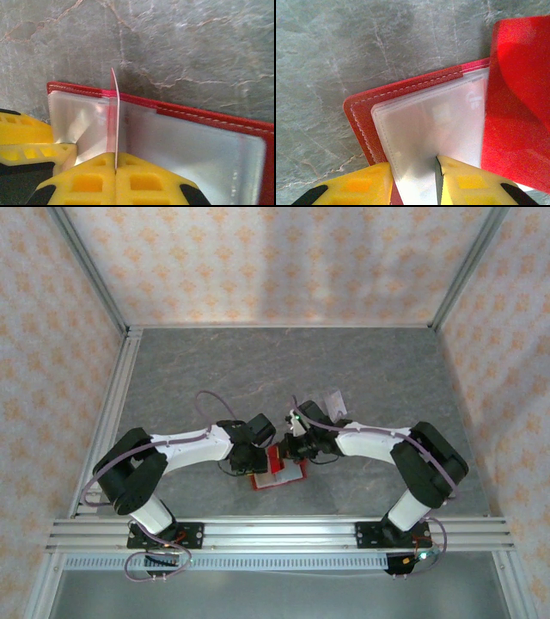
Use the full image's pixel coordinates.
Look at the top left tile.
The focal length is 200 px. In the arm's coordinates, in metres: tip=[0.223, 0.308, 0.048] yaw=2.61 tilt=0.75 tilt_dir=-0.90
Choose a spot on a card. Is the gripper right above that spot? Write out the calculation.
Card: at (114, 113)
Going straight down, the gripper lands at: (147, 142)
Error right in the image ≈ -0.024 m
Error up in the image ≈ 0.011 m
Image right, in the arm's axes = (cos(yaw), sin(yaw)) = (cos(2.61), sin(2.61)) = (-0.862, 0.507)
Image up, in the arm's axes = (-sin(yaw), cos(yaw)) = (-0.507, -0.862)
Move = error right * image right + error up * image up = -0.024 * (-0.862, 0.507) + 0.011 * (-0.507, -0.862) = (0.015, -0.022) m
Goal = tip + move = (0.223, 0.308) + (0.015, -0.022) = (0.238, 0.286) m
Distance to move = sqrt(0.015^2 + (-0.022)^2) = 0.027 m
Lined up (within 0.02 m)? 0.027 >= 0.02, so no
